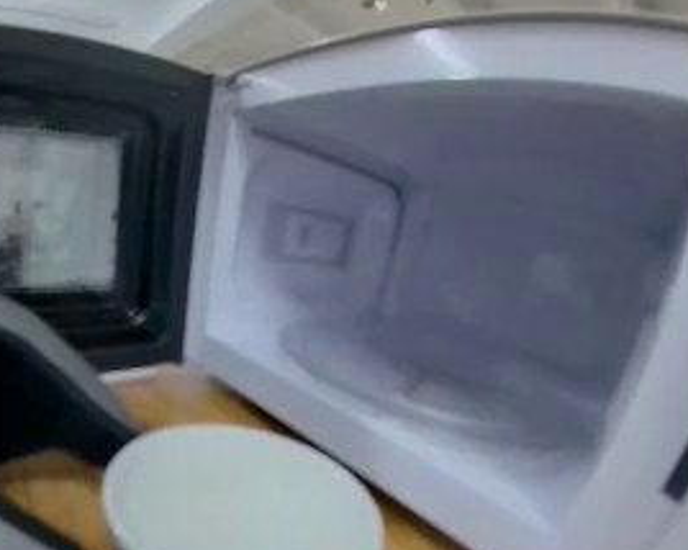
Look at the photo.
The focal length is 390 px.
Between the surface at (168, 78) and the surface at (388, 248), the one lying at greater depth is the surface at (388, 248).
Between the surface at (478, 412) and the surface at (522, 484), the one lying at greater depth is the surface at (478, 412).
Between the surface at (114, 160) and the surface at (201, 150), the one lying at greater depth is the surface at (201, 150).
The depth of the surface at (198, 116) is 28.5 cm.
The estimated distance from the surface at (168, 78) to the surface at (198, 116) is 3.6 cm.
